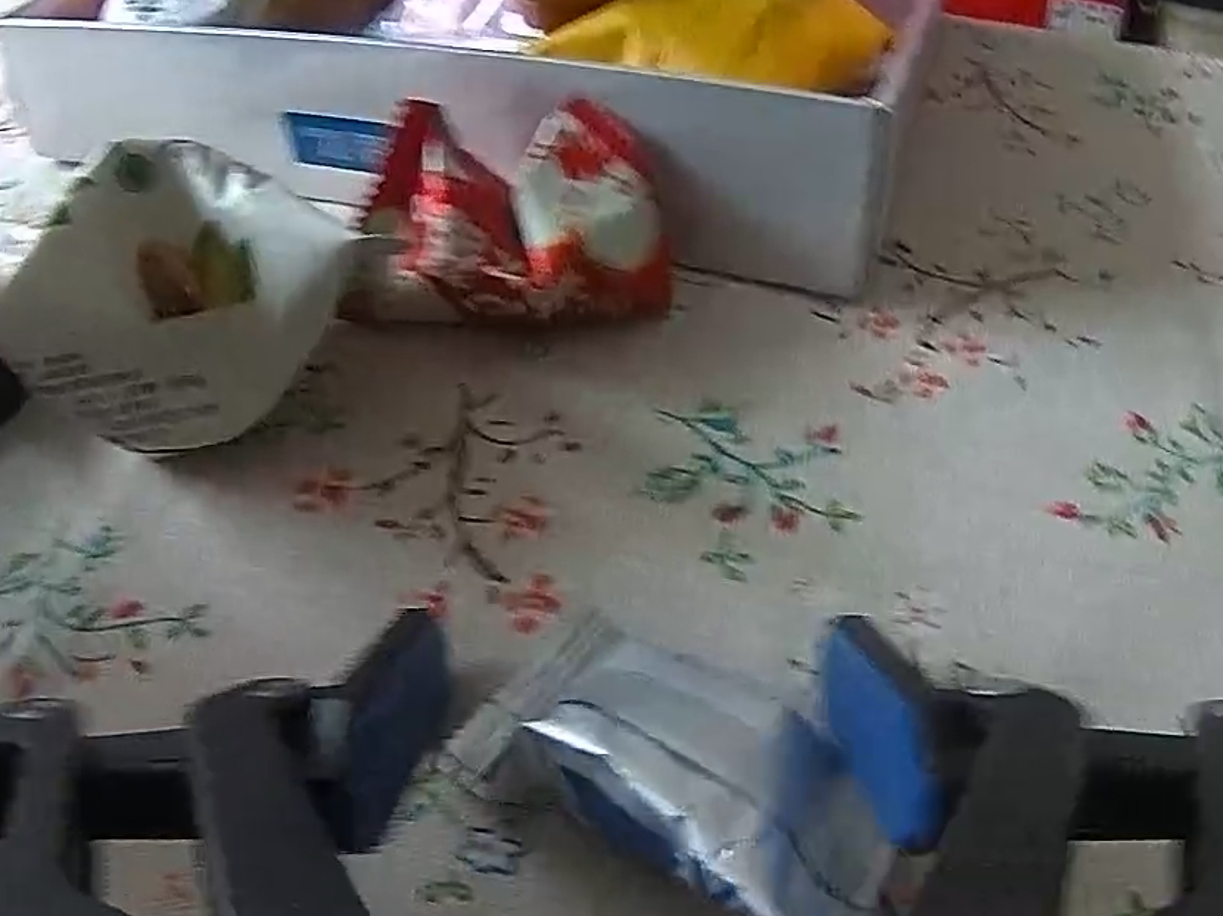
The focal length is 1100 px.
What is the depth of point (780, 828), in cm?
11.0
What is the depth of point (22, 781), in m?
0.07
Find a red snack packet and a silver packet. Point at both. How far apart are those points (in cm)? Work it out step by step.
Red snack packet: at (563, 240), depth ≈ 20.8 cm
Silver packet: at (678, 759), depth ≈ 11.5 cm
Difference across the image ≈ 7.1 cm
Depth difference = 20.8 - 11.5 = 9.3 cm
Total distance = sqrt(difference across the image^2 + depth difference^2) = sqrt(7.1^2 + 9.3^2) = 11.7 cm
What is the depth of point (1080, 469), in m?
0.20
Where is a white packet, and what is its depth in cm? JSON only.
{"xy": [179, 287], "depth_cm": 17.3}
